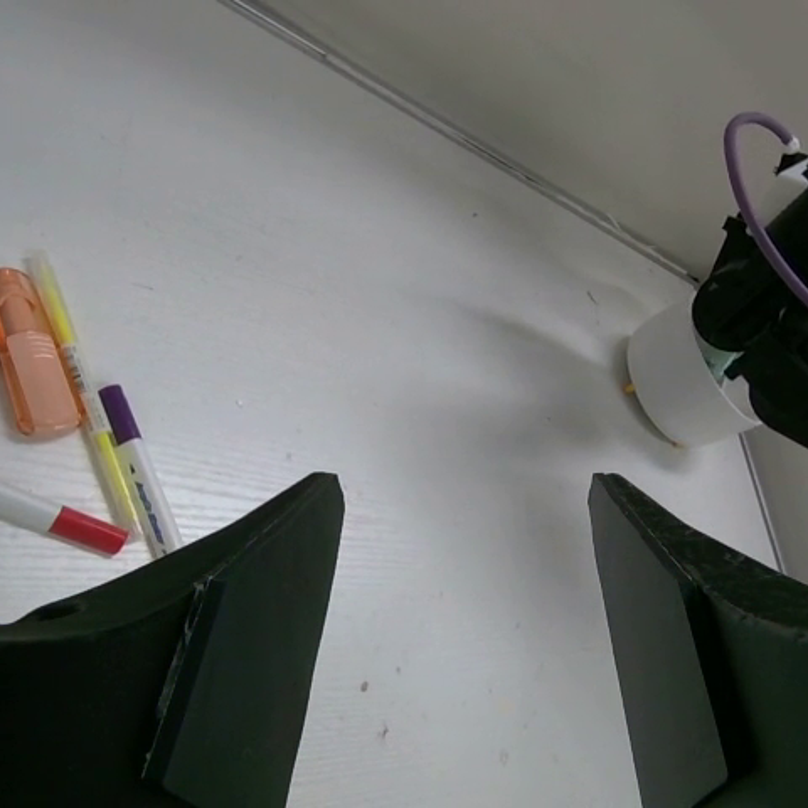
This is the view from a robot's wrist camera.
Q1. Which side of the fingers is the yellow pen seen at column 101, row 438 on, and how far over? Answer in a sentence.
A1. The sideways correction needed to align the end effector with the yellow pen seen at column 101, row 438 is 18.1 cm left.

